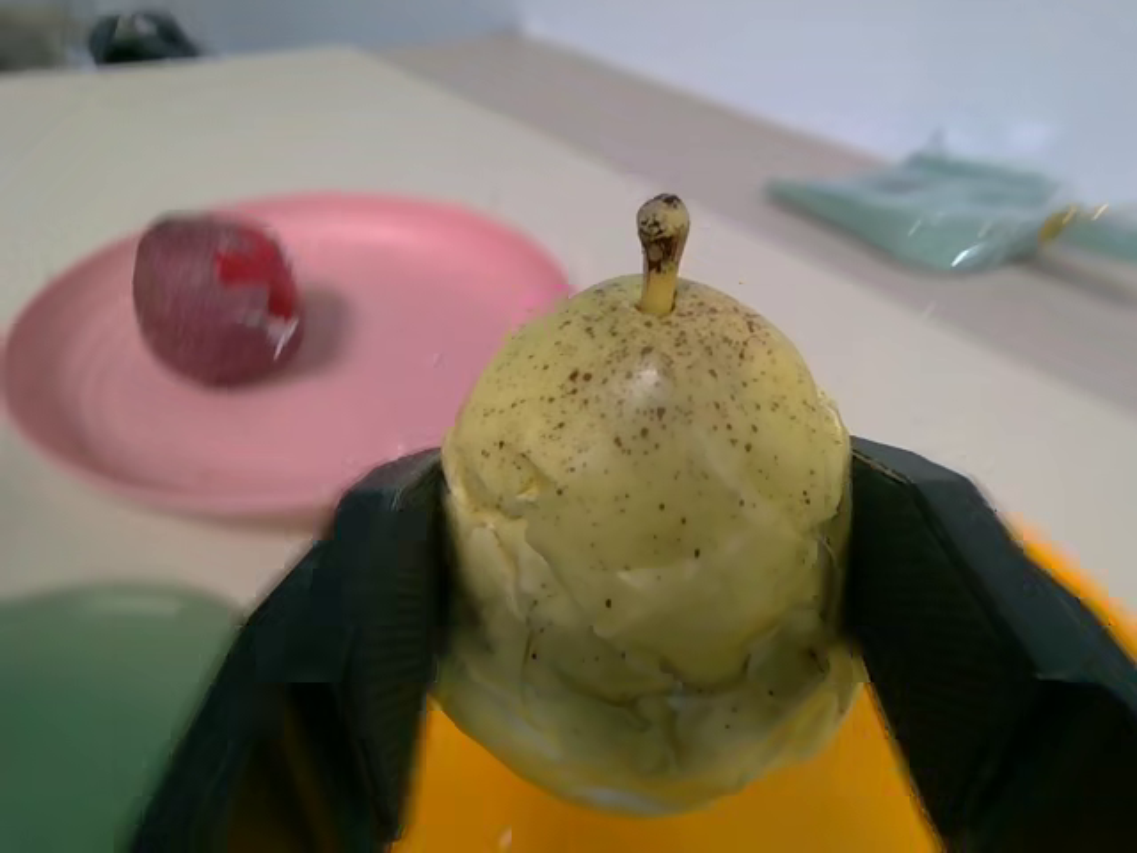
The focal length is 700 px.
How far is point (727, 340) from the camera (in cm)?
7.8
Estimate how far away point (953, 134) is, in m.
0.450
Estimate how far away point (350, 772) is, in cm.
6.3
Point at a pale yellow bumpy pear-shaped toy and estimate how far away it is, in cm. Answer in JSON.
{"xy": [645, 454], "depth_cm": 7.2}
